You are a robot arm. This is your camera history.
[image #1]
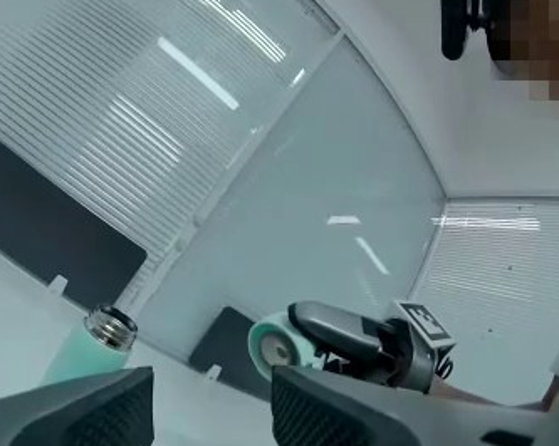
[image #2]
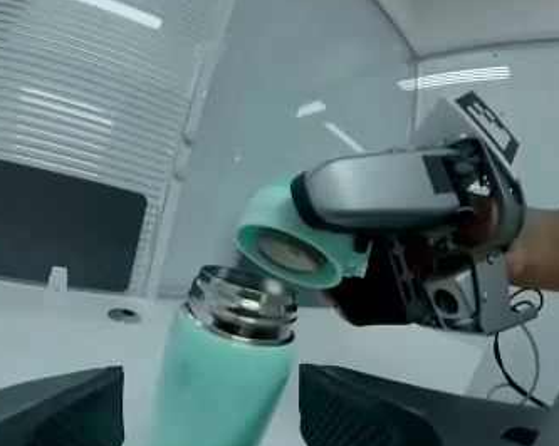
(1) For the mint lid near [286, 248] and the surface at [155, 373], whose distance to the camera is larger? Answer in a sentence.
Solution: Between the mint lid near [286, 248] and the surface at [155, 373], the greater distance from the camera belongs to the surface at [155, 373].
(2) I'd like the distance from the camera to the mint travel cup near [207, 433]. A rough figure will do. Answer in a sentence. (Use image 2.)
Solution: Measured from the camera, the mint travel cup near [207, 433] is 85 mm away.
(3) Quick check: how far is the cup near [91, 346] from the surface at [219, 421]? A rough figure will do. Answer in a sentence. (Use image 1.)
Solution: The segment joining the cup near [91, 346] and the surface at [219, 421] has a length of 534 mm.
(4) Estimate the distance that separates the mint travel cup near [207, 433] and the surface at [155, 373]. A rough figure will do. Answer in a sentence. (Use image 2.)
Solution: Measured in 3D, the distance from the mint travel cup near [207, 433] to the surface at [155, 373] is 283 mm.
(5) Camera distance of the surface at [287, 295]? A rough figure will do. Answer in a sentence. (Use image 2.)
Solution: The depth of the surface at [287, 295] is 114 mm.
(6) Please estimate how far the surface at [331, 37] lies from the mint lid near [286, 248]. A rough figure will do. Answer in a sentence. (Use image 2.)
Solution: The distance separating the surface at [331, 37] and the mint lid near [286, 248] is roughly 1153 mm.
